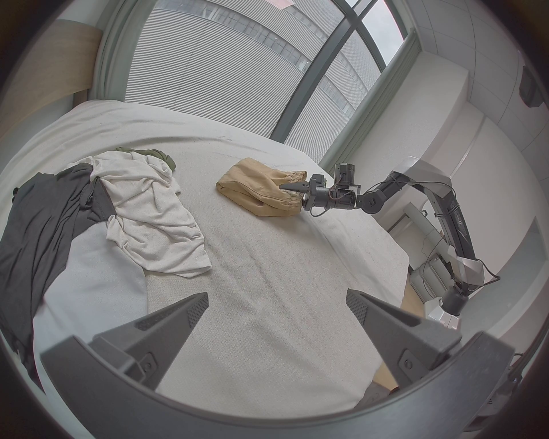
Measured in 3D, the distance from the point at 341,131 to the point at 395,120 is 0.79 metres.
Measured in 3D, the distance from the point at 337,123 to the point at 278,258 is 1.87 metres.
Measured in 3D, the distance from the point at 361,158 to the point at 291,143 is 1.02 metres.
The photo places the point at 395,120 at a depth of 1.32 metres.
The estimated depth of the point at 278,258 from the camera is 0.30 metres.
